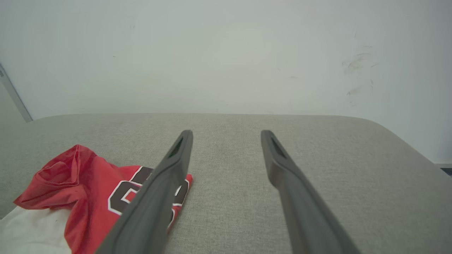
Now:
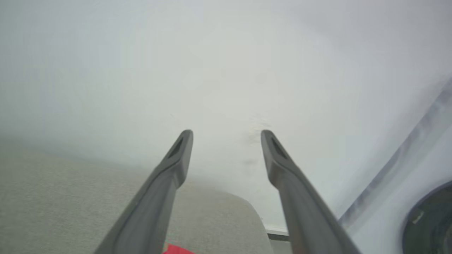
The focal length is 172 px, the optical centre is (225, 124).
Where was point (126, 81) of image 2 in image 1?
[231, 46]
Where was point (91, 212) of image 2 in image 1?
[252, 127]
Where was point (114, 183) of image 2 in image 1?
[251, 115]
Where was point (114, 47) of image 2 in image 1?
[218, 21]
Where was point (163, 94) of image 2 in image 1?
[261, 46]
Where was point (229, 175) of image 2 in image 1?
[333, 107]
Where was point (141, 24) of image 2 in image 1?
out of view
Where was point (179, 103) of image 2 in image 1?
[275, 50]
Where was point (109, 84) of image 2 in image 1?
[219, 54]
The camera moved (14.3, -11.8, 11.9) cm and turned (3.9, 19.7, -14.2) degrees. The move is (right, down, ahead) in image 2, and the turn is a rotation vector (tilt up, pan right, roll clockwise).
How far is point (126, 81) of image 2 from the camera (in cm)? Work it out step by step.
Same point in image 1: (231, 46)
Lens distortion: small
Without the rotation = (231, 46) rotated by (-3.9, -19.7, 14.2) degrees = (190, 54)
Shift in x = 190 − 126 = 64 px
Pixels from centre = 190 − 225 = -35 px
Depth = (focal length × move right − pixels from centre × move ahead) ÷ shift = (172 × 14.3 − (-35) × 11.9) ÷ 64 = (2459.6 − (-416.5)) ÷ 64 = 2876.1 ÷ 64 = 44.9 cm
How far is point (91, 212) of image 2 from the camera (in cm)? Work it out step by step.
Same point in image 1: (252, 127)
Lens distortion: small
Without the rotation = (252, 127) rotated by (-3.9, -19.7, 14.2) degrees = (190, 138)
Shift in x = 190 − 91 = 99 px
Pixels from centre = 190 − 225 = -35 px
Depth = (focal length × move right − pixels from centre × move ahead) ÷ shift = (172 × 14.3 − (-35) × 11.9) ÷ 99 = (2459.6 − (-416.5)) ÷ 99 = 2876.1 ÷ 99 = 29.1 cm
